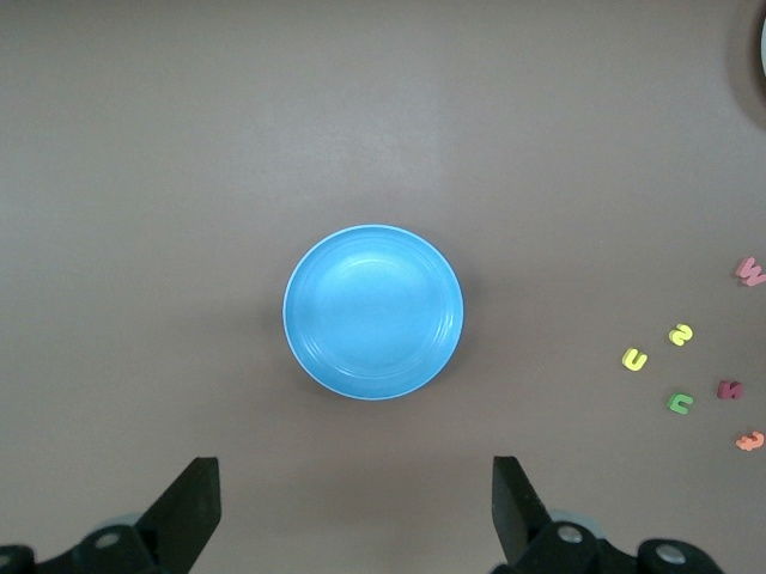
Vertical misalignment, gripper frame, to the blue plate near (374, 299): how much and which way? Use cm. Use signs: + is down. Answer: -2.2
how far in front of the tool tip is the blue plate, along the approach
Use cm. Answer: 36.5
